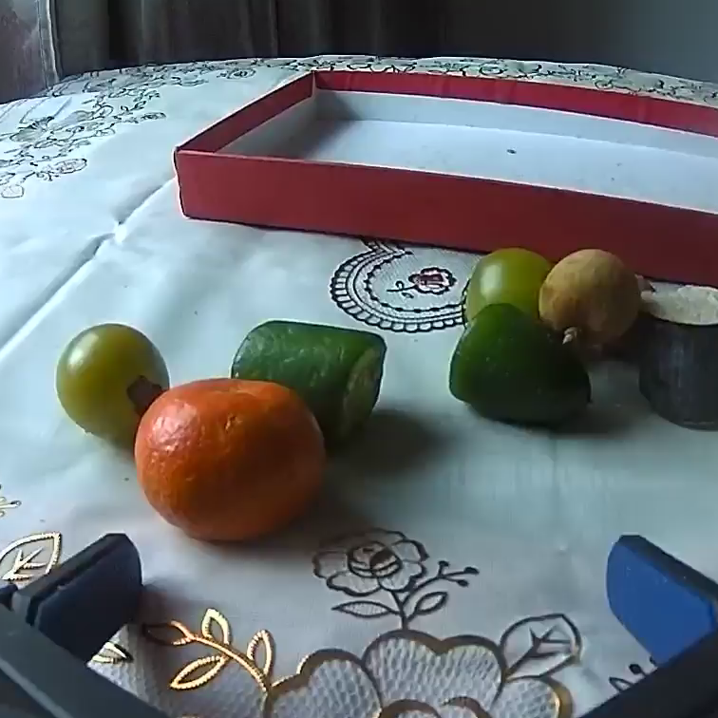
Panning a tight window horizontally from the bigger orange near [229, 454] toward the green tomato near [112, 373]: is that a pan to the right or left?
Left.
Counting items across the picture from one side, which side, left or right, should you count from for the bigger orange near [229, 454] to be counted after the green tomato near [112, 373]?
Left.
